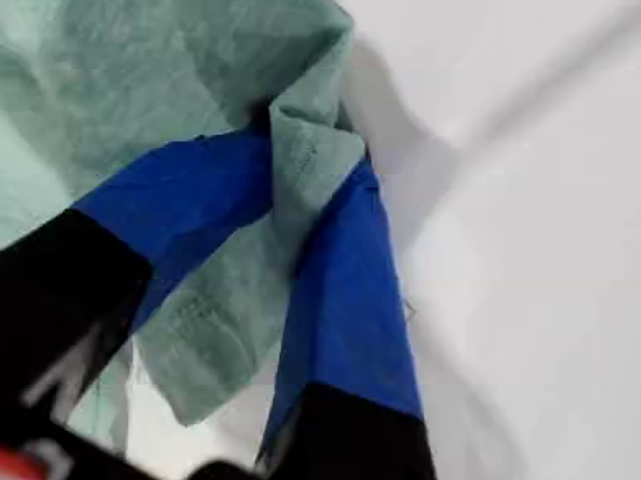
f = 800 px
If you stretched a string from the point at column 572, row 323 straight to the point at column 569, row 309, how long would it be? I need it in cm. Straight line: 0.4cm.
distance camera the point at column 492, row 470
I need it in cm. The point at column 492, row 470 sits about 25.7cm away.
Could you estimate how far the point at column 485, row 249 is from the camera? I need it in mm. 213mm.
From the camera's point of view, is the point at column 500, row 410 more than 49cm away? No.
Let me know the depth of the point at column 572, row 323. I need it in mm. I'd say 219mm.
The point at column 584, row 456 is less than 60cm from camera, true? Yes.
